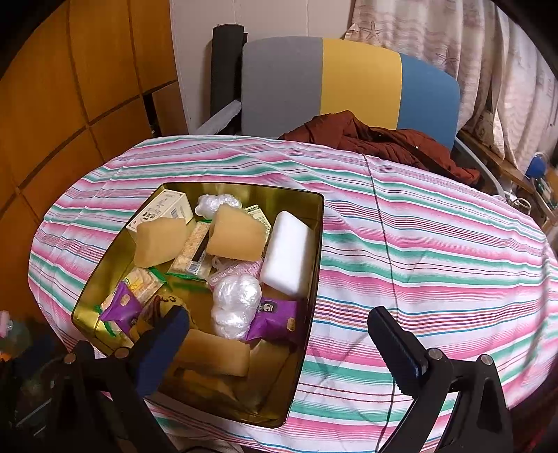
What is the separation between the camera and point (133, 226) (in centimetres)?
25.5

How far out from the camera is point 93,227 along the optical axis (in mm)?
329

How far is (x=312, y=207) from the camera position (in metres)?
0.295

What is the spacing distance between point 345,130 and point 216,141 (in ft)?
1.239

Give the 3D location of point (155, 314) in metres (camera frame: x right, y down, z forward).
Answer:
(-0.113, 0.065, 0.167)

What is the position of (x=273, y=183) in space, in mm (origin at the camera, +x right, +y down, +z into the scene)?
(-7, -107, 368)

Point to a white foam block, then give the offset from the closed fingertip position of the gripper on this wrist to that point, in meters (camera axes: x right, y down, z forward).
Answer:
(288, 253), offset (0.010, -0.026, 0.103)

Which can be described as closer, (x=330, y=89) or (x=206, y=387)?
(x=206, y=387)

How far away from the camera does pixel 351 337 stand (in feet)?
0.667

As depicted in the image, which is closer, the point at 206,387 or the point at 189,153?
the point at 206,387

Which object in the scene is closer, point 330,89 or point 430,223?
point 430,223

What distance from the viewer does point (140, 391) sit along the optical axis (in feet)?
0.169

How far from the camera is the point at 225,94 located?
2.924ft

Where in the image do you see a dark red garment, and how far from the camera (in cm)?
(380, 139), 54.9 cm

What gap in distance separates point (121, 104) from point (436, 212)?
1.187 m

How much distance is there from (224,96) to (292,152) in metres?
0.783

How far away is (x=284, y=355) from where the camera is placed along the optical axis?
0.196 m

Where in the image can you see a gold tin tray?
[316, 244]

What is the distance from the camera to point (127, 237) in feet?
0.864

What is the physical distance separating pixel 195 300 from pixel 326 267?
166 millimetres
